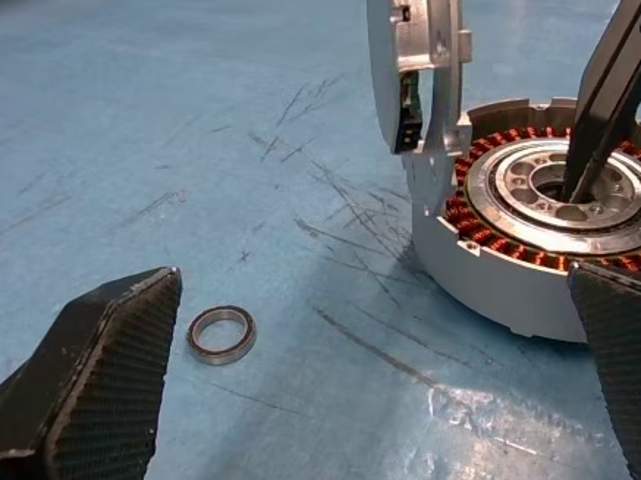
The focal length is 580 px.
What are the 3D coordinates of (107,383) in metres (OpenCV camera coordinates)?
(-0.027, 0.019, 0.074)

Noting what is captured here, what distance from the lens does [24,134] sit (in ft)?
0.898

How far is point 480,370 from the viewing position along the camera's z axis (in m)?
0.157

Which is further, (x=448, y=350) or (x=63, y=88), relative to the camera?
(x=63, y=88)

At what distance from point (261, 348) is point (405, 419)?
4.6 cm

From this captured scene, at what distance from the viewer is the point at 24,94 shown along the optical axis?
0.308 m

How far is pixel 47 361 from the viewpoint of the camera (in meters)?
0.071

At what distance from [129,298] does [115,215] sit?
0.146m

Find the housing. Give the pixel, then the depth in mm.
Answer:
(562,212), 166 mm

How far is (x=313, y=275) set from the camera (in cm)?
19.0

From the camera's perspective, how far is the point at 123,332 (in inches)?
3.14

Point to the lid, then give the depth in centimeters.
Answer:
[424,8], 11.6 centimeters

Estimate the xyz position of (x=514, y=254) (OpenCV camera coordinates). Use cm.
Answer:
(5.3, 0.4, 15.6)

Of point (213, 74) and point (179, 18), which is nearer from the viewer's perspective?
point (213, 74)

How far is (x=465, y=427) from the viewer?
14.4 centimetres

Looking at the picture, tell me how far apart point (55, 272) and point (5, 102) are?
6.04 inches

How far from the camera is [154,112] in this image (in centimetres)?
28.2

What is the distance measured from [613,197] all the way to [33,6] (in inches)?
16.79

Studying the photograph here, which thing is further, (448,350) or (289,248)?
(289,248)
